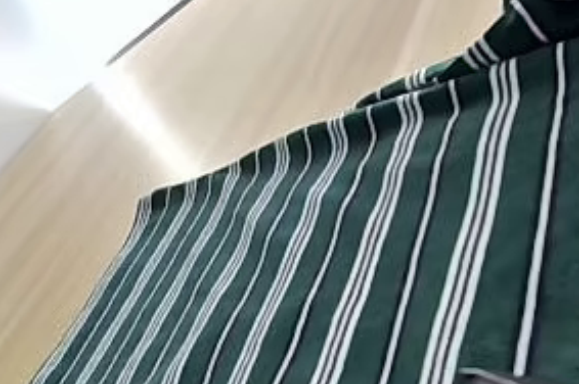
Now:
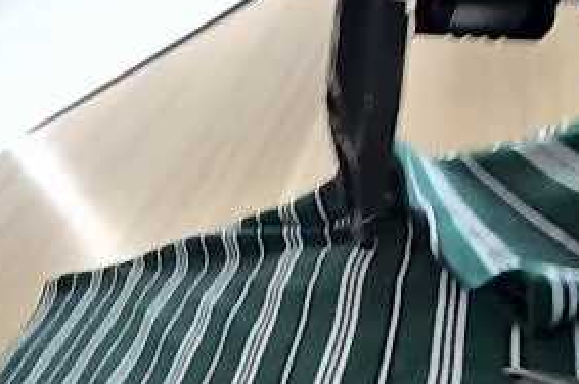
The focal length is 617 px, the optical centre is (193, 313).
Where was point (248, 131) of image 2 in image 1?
[344, 22]
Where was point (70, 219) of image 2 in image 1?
[154, 146]
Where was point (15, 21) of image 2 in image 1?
out of view
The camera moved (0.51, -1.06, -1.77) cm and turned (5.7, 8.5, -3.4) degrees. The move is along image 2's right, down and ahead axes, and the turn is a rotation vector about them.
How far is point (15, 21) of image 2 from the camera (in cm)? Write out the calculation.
Match in image 1: out of view, so can't triangulate
Estimated depth ~ 86.7 cm
